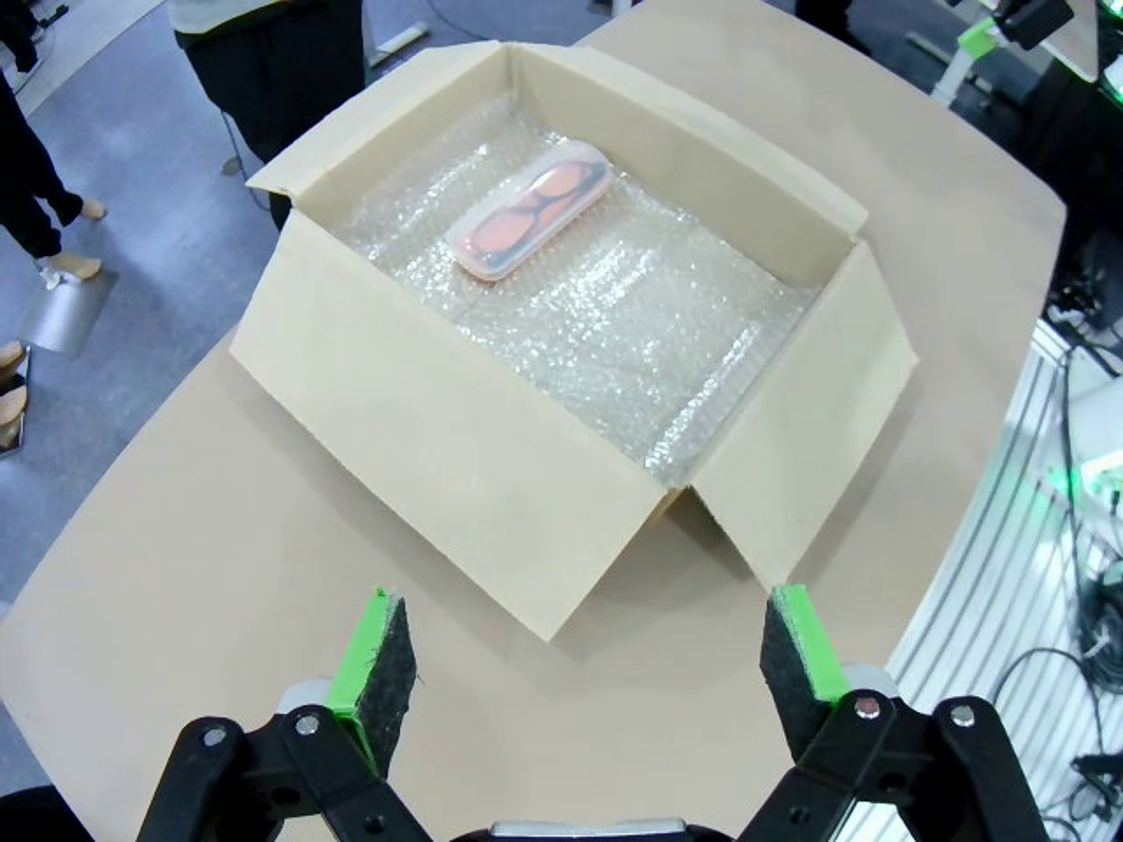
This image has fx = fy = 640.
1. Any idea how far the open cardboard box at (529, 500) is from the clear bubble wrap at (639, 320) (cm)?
19.5
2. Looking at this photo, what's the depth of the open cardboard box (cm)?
38.9
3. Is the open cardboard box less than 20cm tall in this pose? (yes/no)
Yes.
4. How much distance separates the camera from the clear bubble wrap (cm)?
50.6
